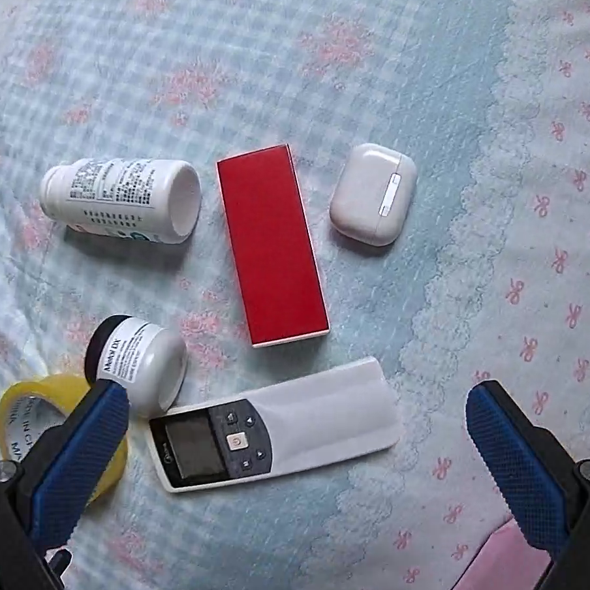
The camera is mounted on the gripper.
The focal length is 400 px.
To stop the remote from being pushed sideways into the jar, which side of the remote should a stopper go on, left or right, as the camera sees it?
left

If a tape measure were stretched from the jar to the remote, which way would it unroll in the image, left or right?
right

